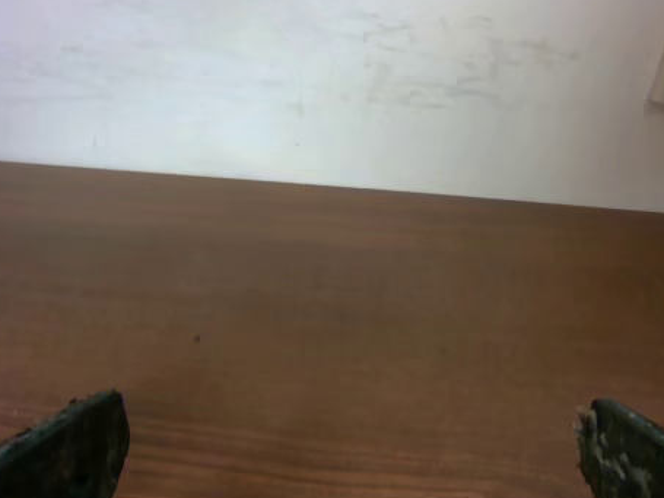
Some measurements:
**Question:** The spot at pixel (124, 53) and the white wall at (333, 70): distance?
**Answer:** 24.8cm.

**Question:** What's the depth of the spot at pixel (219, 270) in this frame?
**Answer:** 44.5cm.

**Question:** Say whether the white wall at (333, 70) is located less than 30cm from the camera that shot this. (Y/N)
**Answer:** N.

